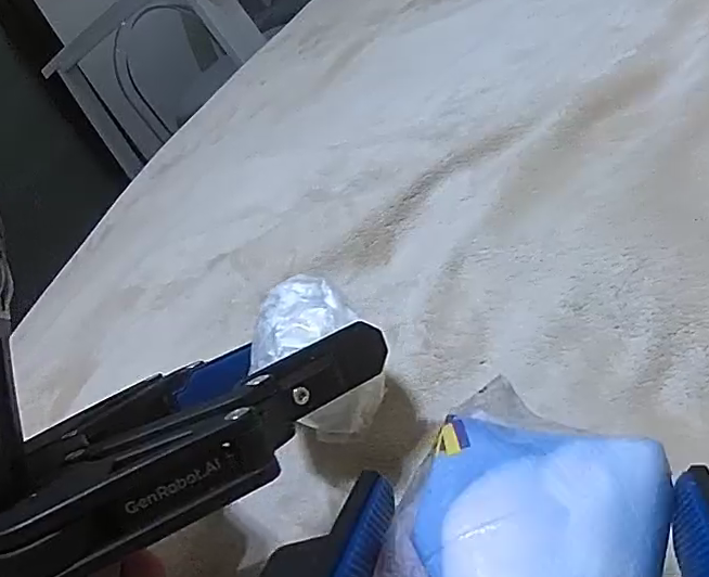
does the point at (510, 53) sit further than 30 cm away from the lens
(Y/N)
Y
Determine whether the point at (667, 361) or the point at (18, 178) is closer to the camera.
the point at (667, 361)
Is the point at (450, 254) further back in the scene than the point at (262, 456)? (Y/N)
Y
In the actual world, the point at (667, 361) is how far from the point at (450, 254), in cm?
12.3 cm
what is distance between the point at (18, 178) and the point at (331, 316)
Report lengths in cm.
148.6 cm
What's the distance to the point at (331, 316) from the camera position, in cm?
24.0 cm
